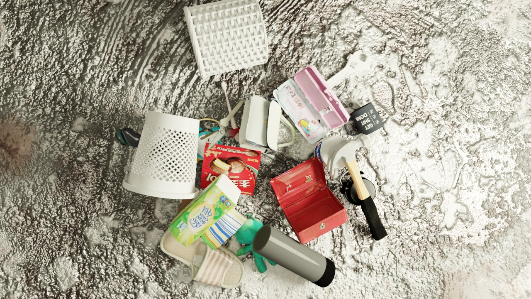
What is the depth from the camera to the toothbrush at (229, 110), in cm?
111.4
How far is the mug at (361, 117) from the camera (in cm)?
113.2
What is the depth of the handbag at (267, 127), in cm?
108.5
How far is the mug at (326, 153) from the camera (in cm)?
110.4
